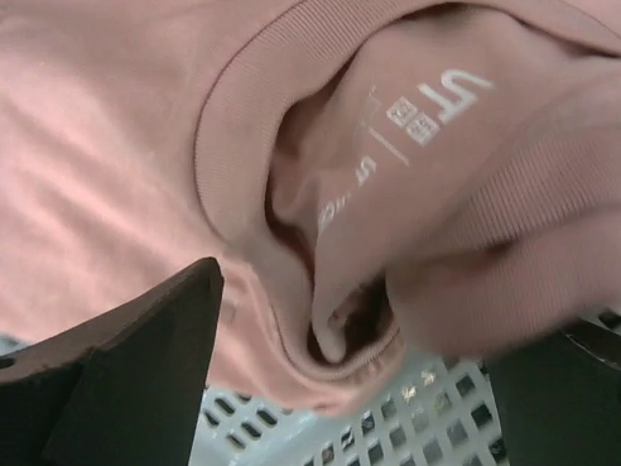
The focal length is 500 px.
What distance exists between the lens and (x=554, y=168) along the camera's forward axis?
88 mm

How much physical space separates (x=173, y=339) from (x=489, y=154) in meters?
0.076

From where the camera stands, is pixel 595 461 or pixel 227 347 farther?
pixel 227 347

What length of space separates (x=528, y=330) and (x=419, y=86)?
2.19 inches

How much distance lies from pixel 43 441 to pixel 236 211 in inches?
3.13

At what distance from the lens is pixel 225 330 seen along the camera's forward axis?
162mm

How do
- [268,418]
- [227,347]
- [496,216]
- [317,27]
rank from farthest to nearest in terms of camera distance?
1. [268,418]
2. [227,347]
3. [317,27]
4. [496,216]

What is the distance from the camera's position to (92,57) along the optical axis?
0.144 m

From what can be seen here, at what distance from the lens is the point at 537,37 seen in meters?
0.107

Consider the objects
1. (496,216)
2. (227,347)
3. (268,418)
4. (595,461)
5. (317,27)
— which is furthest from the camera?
(268,418)

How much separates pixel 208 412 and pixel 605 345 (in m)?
0.173

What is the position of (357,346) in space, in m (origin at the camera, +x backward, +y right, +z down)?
(-0.138, 0.013, 0.032)

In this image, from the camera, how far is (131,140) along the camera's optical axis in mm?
143

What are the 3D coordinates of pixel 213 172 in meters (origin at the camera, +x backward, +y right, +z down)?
(-0.136, -0.026, -0.017)

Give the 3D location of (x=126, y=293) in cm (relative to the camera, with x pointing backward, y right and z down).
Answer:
(-16.4, -5.9, 1.9)

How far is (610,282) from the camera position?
0.289 feet

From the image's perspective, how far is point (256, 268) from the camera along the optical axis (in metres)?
0.140

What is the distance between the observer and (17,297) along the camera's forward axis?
0.168 metres

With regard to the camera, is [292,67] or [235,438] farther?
[235,438]

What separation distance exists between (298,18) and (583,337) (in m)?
0.102

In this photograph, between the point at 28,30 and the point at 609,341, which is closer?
the point at 609,341

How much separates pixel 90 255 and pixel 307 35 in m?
0.096

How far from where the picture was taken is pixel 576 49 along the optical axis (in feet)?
0.347
